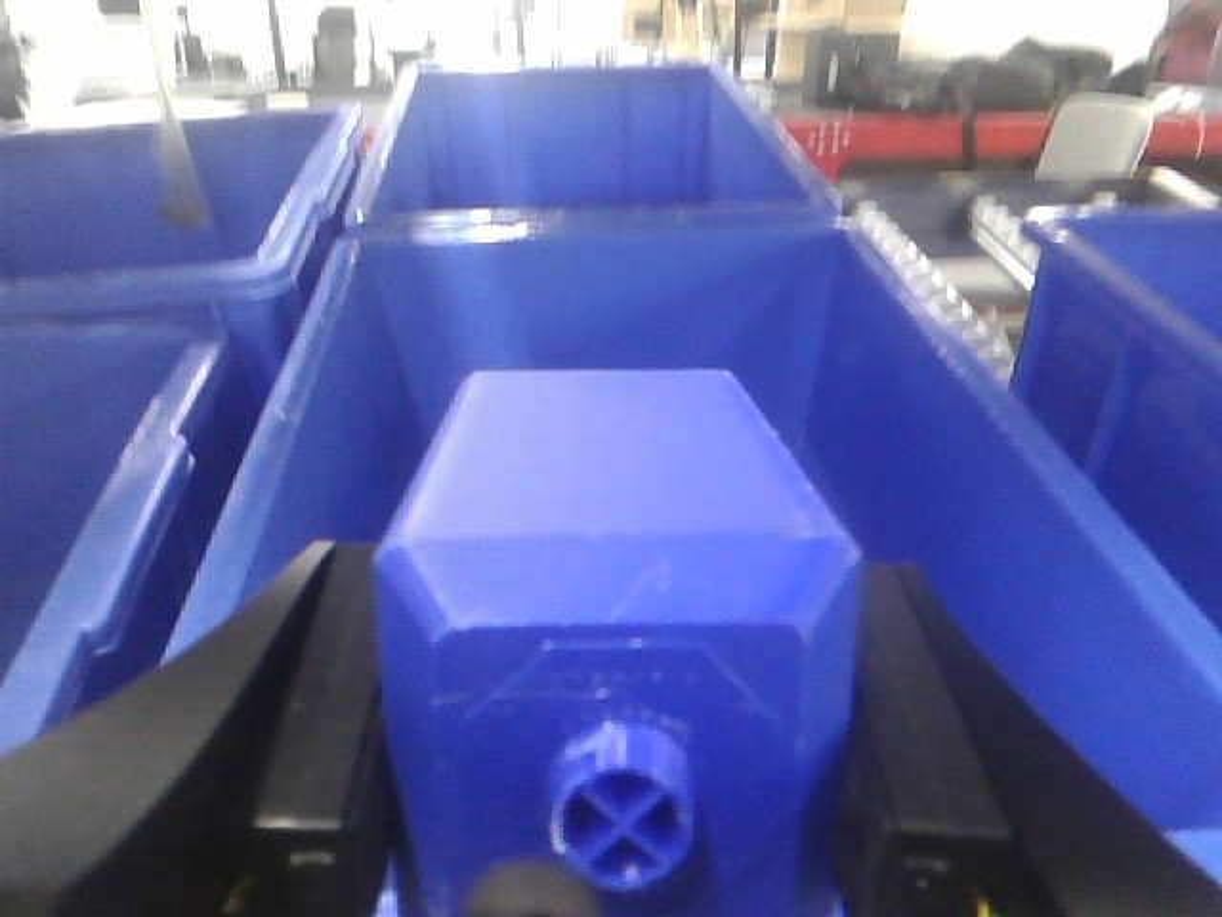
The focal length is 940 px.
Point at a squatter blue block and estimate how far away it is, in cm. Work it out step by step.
Position in the image: (617, 577)
Edge pixels: (382, 643), (852, 643)
Size in pixels = 852 - 382 = 470 px
Real size ≈ 4.1 cm
Distance = focal length × real size / size in pixels = 940 × 4.1 / 470 = 8.2 cm
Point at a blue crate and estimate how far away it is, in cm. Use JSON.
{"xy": [625, 138], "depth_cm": 105.8}
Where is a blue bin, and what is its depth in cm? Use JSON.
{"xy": [86, 237], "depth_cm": 82.5}
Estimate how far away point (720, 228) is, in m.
0.637
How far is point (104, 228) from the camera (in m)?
0.824
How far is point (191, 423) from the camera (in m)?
0.455
